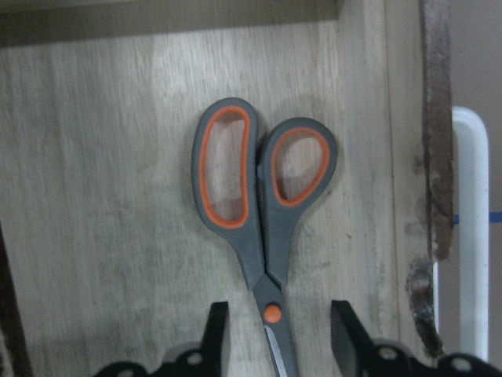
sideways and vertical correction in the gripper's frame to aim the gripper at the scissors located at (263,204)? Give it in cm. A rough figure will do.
1 centimeter left / 5 centimeters up
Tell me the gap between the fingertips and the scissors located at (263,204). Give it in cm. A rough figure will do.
6 centimeters
